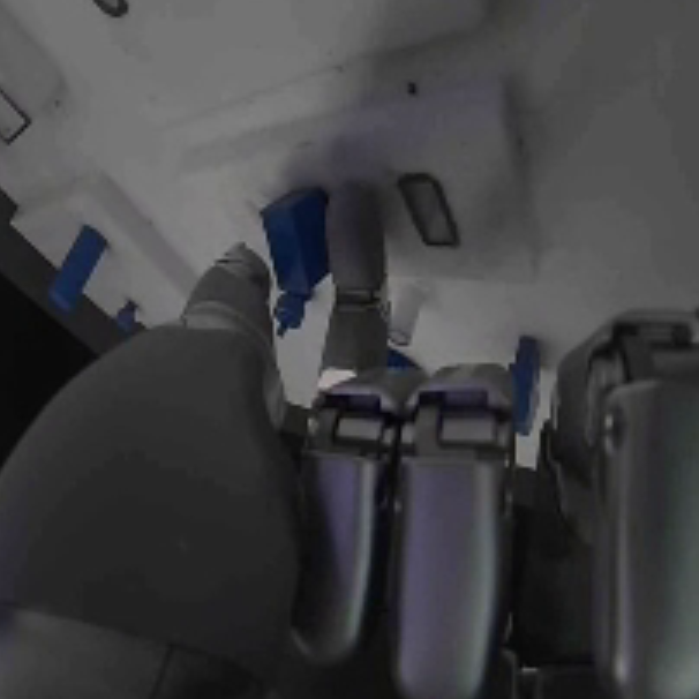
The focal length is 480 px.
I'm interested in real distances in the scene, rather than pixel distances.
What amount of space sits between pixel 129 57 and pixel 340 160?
0.068 meters

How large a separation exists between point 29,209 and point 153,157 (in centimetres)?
14.8

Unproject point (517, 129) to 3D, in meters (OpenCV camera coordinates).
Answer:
(0.040, -0.041, 0.104)

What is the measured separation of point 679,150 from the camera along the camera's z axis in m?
0.088

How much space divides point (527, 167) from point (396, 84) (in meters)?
0.037

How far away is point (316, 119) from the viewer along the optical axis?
0.411 ft

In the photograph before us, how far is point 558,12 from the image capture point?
0.079m

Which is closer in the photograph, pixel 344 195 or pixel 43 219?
pixel 344 195

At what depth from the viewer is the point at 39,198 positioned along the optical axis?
243 mm

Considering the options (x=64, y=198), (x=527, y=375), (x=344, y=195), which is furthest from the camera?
(x=64, y=198)

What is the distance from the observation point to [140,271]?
0.238m

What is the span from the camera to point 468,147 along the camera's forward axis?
0.103 metres

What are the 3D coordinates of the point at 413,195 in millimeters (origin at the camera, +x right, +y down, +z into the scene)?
(17, -32, 123)

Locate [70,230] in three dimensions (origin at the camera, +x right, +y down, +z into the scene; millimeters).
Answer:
(-158, -55, 235)

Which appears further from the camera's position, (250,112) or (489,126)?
(250,112)

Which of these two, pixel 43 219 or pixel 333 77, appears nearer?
pixel 333 77

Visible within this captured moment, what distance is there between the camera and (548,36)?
0.275 ft

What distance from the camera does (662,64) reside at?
0.251ft

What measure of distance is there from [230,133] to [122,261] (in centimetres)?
12.7

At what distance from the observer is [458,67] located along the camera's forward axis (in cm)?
9.8

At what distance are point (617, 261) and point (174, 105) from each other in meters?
0.135

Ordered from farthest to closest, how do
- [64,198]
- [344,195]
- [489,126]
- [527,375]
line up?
[64,198]
[527,375]
[344,195]
[489,126]

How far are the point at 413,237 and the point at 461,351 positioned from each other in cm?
6.9
